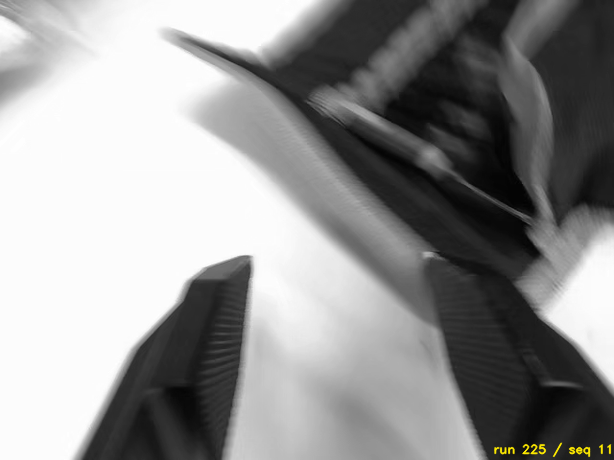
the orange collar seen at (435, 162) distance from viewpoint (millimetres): 118
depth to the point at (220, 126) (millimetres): 180
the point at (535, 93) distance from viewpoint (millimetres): 109
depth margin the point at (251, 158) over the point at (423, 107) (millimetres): 29
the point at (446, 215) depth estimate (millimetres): 115
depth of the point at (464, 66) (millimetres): 133
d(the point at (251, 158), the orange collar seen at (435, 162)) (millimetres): 80
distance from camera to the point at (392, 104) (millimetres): 141
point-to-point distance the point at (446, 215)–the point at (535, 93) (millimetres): 43
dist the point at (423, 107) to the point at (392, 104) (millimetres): 12
